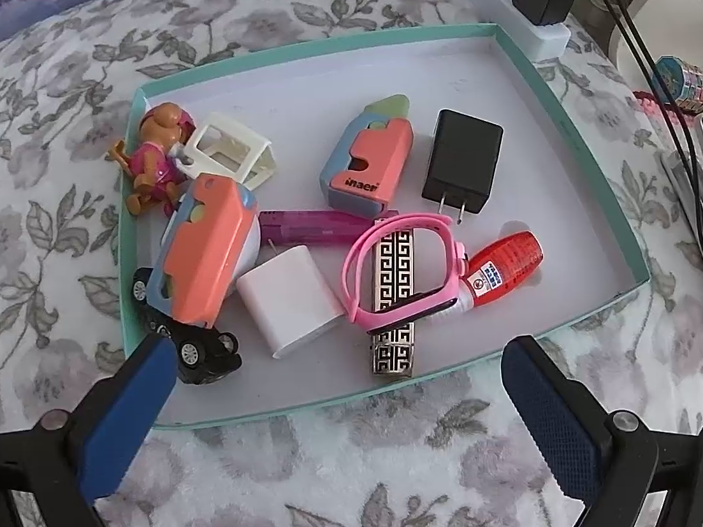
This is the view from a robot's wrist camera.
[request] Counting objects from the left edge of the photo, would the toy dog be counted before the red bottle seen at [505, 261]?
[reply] yes
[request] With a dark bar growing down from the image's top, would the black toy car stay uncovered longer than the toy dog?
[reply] yes
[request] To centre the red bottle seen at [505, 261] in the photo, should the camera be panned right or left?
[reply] right
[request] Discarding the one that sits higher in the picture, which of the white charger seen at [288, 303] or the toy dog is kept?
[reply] the white charger
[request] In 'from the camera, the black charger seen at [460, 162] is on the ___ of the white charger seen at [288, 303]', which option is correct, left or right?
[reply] right
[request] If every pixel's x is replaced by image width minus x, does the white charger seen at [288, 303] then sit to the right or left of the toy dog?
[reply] left
